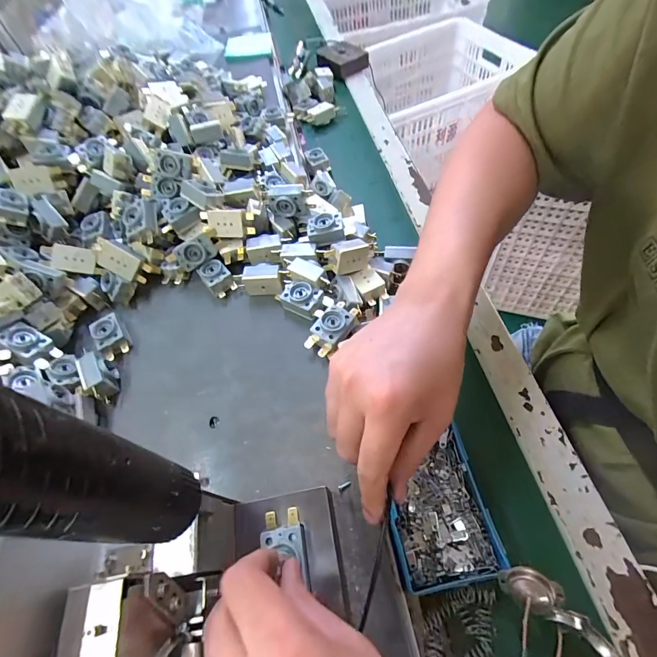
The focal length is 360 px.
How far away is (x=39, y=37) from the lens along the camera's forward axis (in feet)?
2.287

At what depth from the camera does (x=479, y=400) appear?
33.2cm

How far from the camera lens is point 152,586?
173 millimetres

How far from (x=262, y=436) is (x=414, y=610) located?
0.163m

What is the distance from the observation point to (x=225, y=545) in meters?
0.241

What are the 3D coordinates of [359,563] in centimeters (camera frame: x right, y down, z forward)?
(2.1, 16.1, 24.5)

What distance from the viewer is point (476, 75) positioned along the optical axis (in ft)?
3.701

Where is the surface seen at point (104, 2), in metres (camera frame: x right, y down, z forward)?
(-0.365, -0.531, 0.589)

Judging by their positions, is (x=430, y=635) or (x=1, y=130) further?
(x=1, y=130)

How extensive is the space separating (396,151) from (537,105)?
289mm

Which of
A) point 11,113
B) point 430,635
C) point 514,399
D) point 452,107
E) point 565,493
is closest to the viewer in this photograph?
point 430,635

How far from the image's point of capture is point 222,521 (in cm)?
25.0

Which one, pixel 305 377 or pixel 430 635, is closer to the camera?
pixel 430 635

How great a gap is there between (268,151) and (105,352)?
1.007ft

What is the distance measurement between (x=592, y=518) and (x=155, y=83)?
26.77 inches

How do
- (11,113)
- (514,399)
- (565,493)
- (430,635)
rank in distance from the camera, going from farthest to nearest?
(11,113) > (514,399) > (565,493) > (430,635)

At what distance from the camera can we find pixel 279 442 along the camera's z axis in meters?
0.297

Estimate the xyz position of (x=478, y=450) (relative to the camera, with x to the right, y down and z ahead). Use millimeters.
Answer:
(132, 107, 317)

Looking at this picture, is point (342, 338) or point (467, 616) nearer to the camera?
point (467, 616)

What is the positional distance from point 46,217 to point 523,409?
523 millimetres

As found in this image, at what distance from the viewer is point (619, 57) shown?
219mm

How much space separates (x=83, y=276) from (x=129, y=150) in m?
0.159

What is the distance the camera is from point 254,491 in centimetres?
27.8
